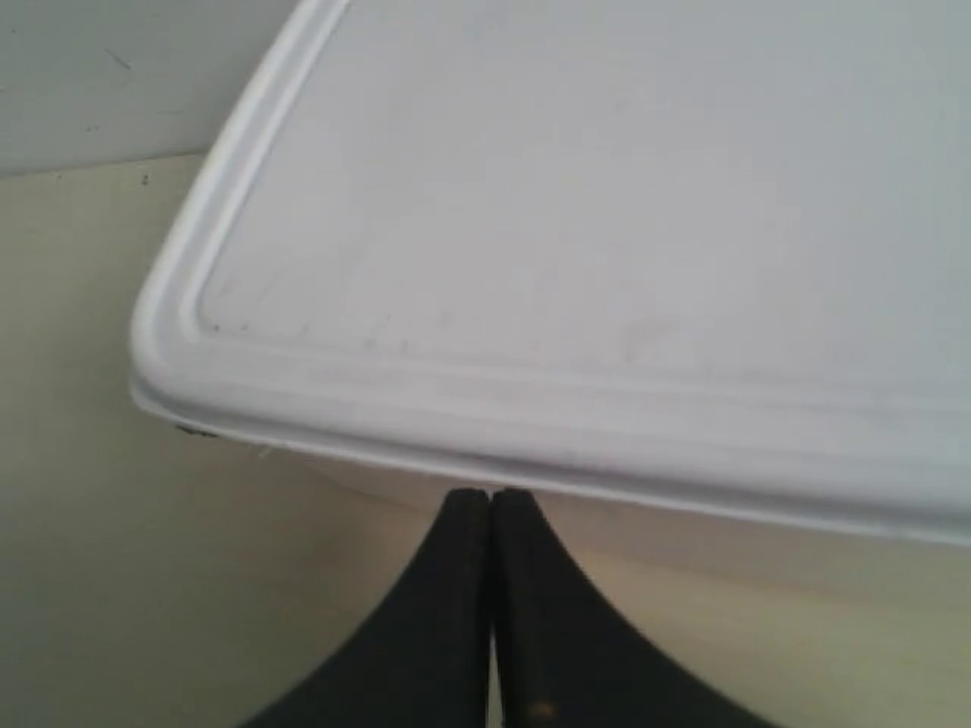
Is my end effector aligned on the white container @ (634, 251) inside 0.8in?
Answer:
no
find the forward offset of the white container from the fingertips along the gripper's pointing direction
Give it in inches.
Answer:
1.2
